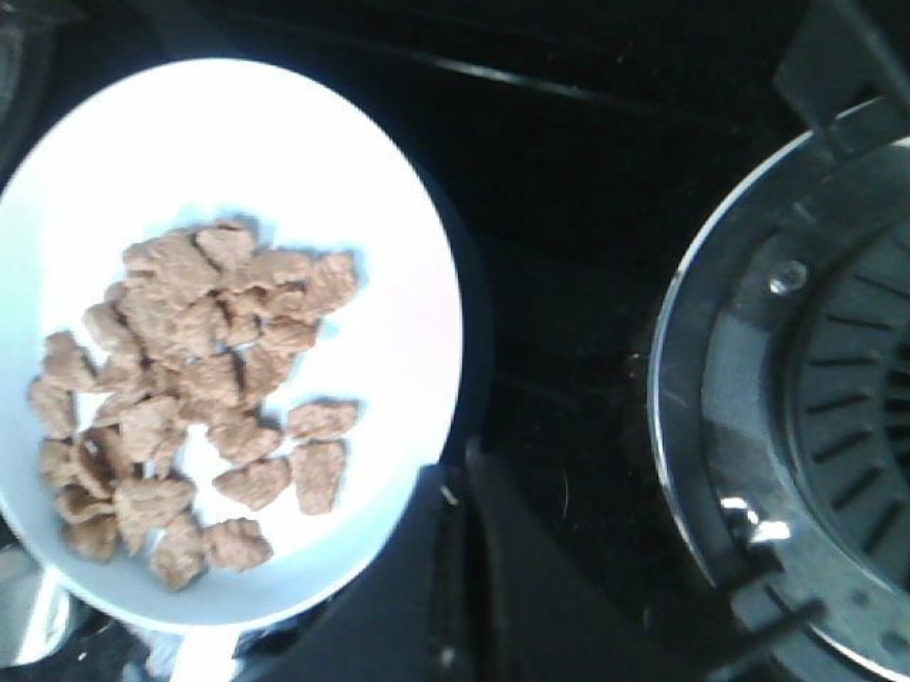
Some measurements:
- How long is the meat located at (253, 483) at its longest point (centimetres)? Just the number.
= 2
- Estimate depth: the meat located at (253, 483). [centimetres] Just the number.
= 24
